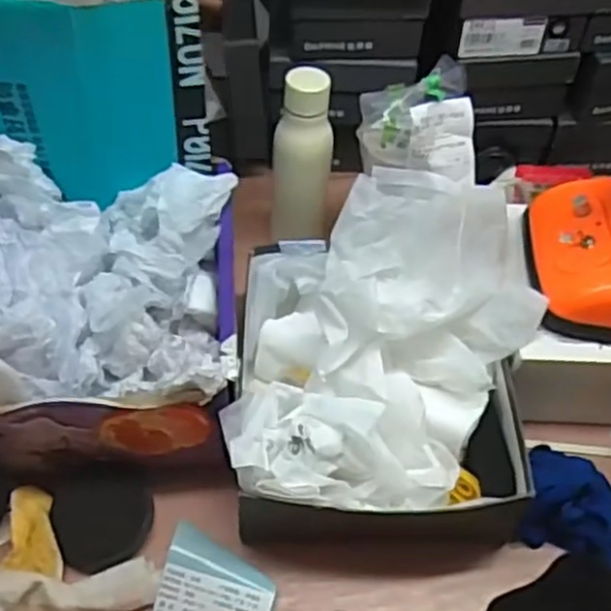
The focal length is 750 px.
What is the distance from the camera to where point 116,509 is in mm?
714

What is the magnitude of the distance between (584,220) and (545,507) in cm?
28.3

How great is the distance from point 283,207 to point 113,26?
280 mm

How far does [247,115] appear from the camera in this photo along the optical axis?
958mm

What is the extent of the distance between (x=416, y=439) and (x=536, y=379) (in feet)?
0.959

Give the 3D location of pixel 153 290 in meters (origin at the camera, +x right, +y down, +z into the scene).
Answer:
(-0.145, -0.014, 0.716)

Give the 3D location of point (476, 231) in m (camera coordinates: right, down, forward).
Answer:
(0.173, -0.074, 0.763)

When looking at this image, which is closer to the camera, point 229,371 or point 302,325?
point 229,371

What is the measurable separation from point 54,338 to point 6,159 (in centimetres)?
21.1

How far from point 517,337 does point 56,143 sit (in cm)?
49.5

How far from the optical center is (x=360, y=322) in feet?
2.267

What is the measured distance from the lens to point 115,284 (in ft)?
2.358

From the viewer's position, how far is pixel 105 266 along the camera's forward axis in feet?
2.462

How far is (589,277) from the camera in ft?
2.328

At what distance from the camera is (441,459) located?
0.693 meters

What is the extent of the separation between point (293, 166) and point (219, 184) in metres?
0.115

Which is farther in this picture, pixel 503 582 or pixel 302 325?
pixel 302 325

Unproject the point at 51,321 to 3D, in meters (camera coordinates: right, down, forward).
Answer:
(-0.215, 0.014, 0.635)

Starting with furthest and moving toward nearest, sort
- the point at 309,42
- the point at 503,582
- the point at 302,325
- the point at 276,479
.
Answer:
1. the point at 309,42
2. the point at 302,325
3. the point at 503,582
4. the point at 276,479

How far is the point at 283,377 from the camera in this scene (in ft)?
2.539

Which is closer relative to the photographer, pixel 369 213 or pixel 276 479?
pixel 276 479

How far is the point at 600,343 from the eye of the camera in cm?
72.8

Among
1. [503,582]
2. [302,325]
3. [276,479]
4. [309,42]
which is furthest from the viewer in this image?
[309,42]
